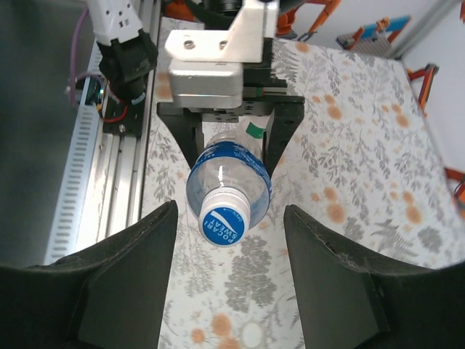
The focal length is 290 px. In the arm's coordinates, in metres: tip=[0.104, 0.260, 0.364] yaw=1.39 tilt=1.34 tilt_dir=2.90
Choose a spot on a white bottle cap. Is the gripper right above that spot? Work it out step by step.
White bottle cap: at (225, 211)
Spot straight below the gripper: (224, 217)
Offset right in the picture ≈ -0.001 m
Offset up in the picture ≈ 0.003 m
Picture right, in the arm's axes = (cos(yaw), sin(yaw)) = (cos(1.39), sin(1.39)) = (0.180, 0.984)
Picture up, in the arm's axes = (-sin(yaw), cos(yaw)) = (-0.984, 0.180)
Move = offset right × picture right + offset up × picture up = -0.001 × (0.180, 0.984) + 0.003 × (-0.984, 0.180) = (-0.003, 0.000) m
Target = tip + move = (0.104, 0.260) + (-0.003, 0.000) = (0.101, 0.260) m
Distance to move = √((-0.003)² + 0.000²) = 0.003 m
Lined up (within 0.02 m)? 0.003 < 0.02, so yes
